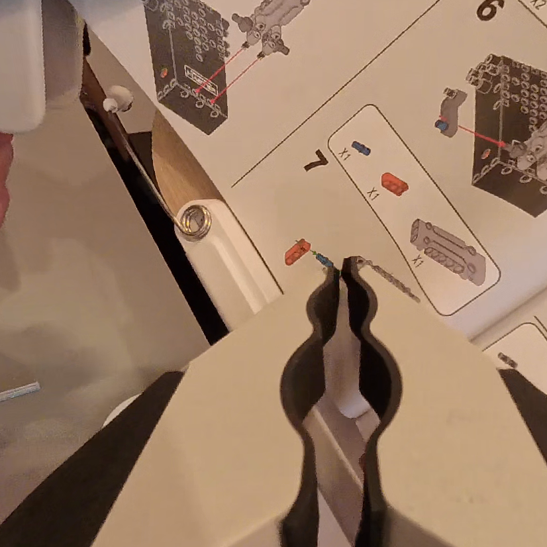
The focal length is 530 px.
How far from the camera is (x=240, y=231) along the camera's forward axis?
0.550 feet

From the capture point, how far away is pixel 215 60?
180mm

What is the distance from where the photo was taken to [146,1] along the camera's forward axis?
18.7cm

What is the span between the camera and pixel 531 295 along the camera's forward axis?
5.15 inches

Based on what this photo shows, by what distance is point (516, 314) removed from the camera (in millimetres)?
131

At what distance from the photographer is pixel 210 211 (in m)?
0.170

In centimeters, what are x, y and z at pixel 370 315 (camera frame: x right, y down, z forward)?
(2.2, 1.0, 11.3)

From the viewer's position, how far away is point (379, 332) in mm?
102

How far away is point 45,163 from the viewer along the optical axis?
1.320 ft

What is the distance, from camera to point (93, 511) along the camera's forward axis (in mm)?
71
